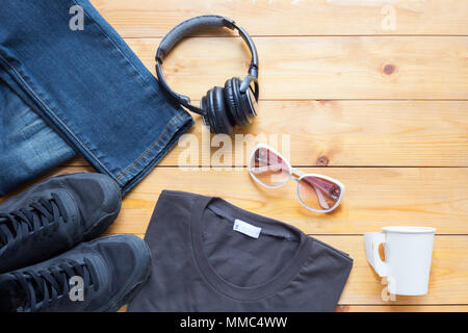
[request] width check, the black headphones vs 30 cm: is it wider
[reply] nope
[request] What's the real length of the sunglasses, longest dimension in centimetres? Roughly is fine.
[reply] Approximately 15 cm.
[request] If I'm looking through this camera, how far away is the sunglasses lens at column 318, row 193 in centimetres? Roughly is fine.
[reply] The depth is 75 cm.
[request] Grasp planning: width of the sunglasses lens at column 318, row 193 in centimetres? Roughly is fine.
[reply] It measures about 6 cm.
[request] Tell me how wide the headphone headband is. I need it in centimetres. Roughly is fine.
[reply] 15 cm
